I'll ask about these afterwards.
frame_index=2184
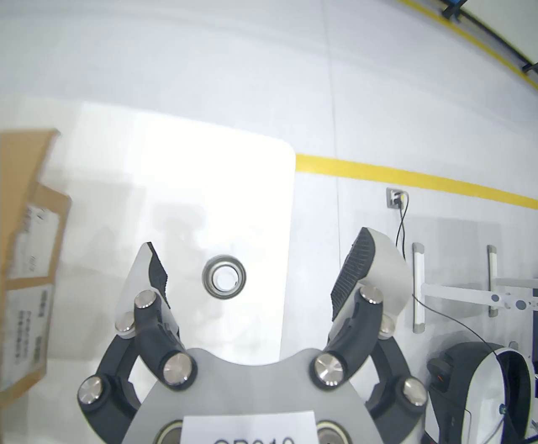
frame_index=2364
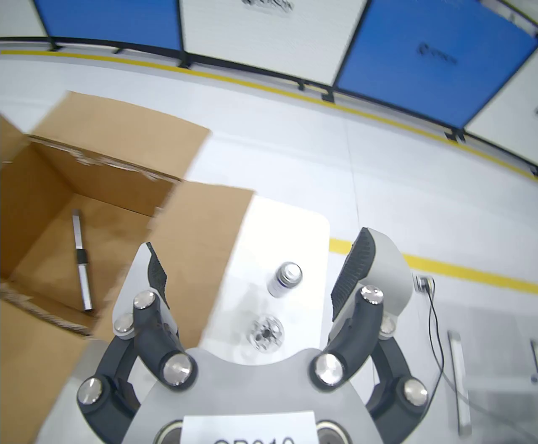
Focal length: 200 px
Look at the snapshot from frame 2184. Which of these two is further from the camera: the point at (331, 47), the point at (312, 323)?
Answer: point at (331, 47)
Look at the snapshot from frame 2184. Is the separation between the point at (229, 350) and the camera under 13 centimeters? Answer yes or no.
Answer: no
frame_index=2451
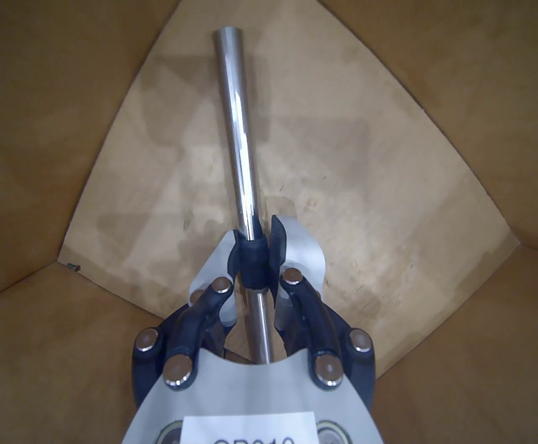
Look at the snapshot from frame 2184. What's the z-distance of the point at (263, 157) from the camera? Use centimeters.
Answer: 32.0
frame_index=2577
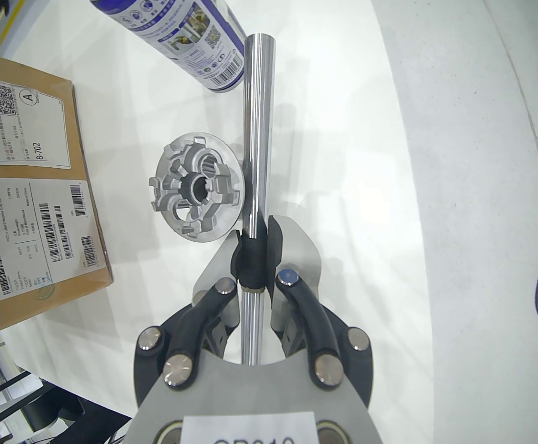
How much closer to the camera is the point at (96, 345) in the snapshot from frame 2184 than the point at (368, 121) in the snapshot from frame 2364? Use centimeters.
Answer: 167.8
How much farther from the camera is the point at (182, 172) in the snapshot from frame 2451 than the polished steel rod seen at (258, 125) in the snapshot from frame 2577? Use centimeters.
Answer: 3.1
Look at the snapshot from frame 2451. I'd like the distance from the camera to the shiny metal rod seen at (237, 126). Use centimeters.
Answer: 11.7
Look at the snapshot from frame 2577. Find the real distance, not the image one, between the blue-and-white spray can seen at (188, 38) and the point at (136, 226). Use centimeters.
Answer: 18.0
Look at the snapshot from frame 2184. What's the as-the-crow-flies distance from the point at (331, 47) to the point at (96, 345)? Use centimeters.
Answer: 168.2
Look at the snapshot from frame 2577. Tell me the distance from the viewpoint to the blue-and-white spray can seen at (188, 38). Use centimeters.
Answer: 9.5
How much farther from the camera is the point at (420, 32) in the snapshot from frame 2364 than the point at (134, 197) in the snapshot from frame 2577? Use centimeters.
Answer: 122.3
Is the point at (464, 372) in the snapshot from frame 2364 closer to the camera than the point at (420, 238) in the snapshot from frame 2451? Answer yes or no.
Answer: no
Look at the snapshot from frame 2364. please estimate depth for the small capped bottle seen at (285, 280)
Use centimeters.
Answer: 33.1
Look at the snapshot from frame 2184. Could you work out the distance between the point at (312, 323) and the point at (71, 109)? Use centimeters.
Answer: 94.0
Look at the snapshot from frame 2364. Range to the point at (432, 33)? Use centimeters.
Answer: 141.7
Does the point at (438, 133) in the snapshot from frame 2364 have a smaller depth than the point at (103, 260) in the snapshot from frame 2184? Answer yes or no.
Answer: no
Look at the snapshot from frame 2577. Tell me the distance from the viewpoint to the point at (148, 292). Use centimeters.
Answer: 22.8
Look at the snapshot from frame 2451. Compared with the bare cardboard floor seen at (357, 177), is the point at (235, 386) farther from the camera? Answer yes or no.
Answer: no
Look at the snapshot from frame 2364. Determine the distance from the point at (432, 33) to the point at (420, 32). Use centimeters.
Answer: 9.6
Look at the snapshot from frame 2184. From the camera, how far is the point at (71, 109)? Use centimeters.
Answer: 26.4
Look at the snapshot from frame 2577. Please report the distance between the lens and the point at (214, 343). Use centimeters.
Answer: 7.7
